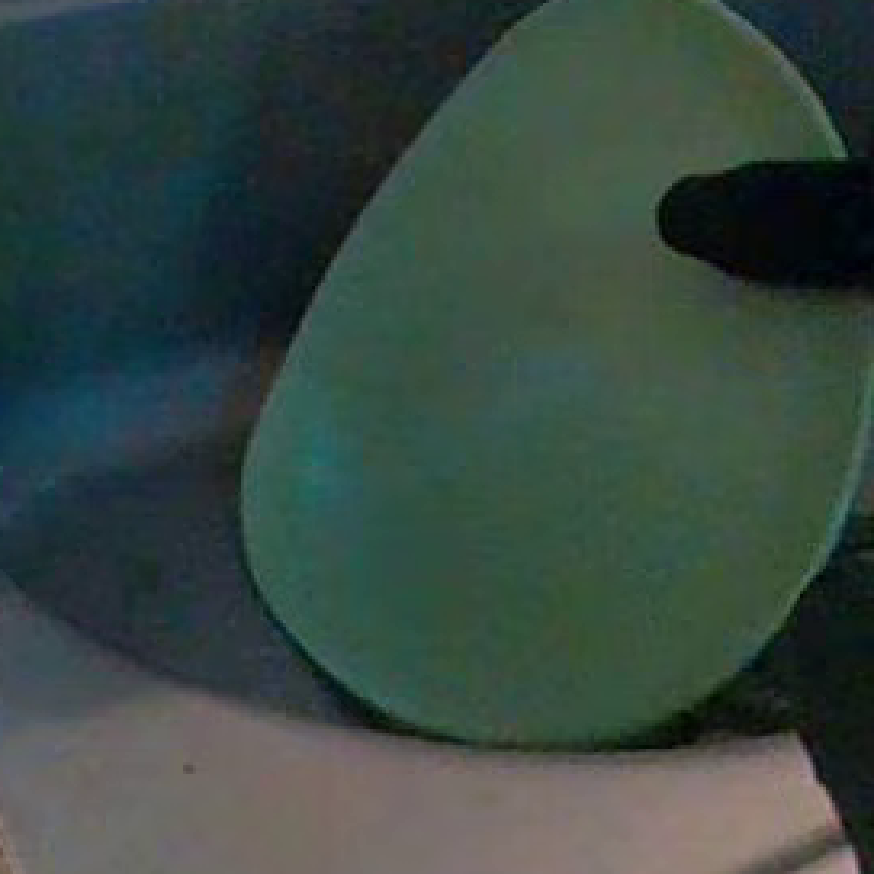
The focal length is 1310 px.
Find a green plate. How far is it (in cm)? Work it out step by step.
Position in the image: (557, 454)
Edges: (380, 706), (799, 78)
Apparent span = sqrt((799 - 380)**2 + (706 - 78)**2) = 755 px
Actual span ~ 20.9 cm
Depth = focal length * actual span / apparent span = 1310 * 20.9 / 755 = 36.3 cm
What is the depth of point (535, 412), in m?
0.382
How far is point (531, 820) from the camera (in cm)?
16.8
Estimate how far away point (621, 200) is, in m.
0.364
